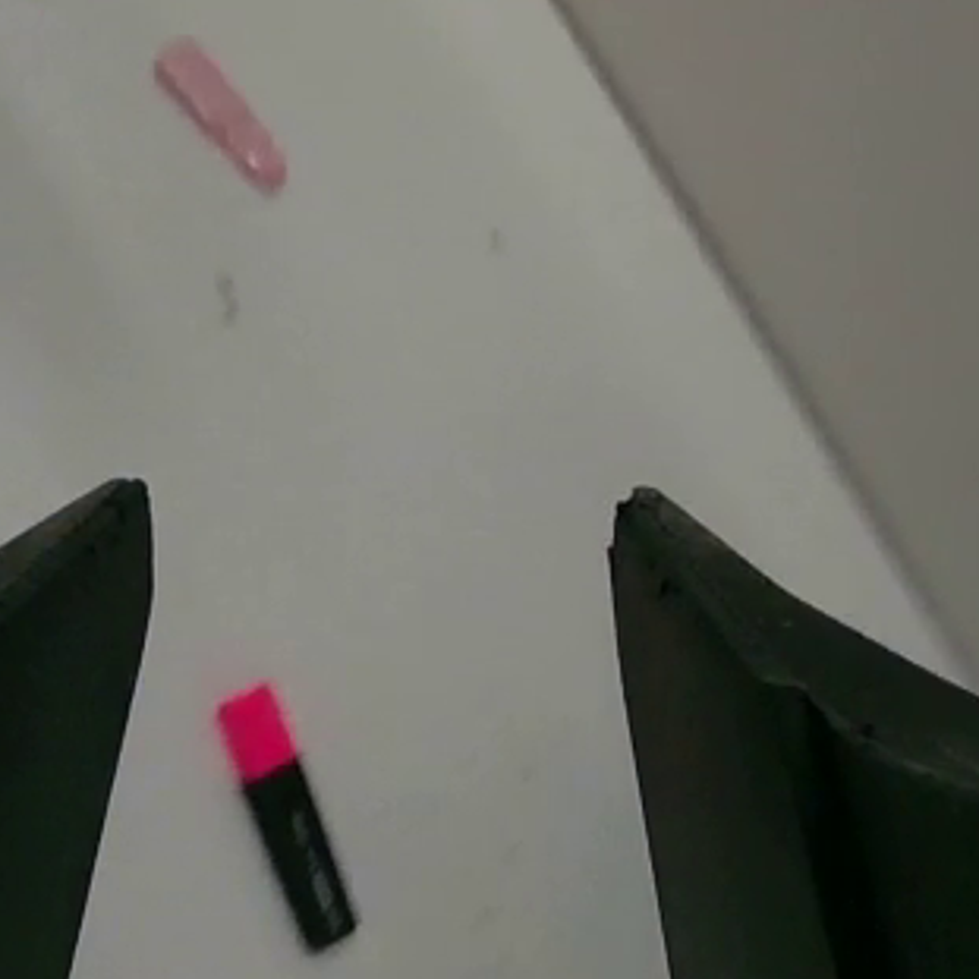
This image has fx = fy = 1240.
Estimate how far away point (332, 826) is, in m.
0.516
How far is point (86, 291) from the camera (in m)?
0.552
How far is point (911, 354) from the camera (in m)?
0.685
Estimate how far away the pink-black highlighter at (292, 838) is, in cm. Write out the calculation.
Physical span ≈ 10.4 cm
Edge pixels: (241, 693), (330, 945)
Apparent span = √((330 - 241)² + (945 - 693)²) = 267 px
Depth = focal length × physical span / apparent span = 1240 × 10.4 / 267 = 48.3 cm
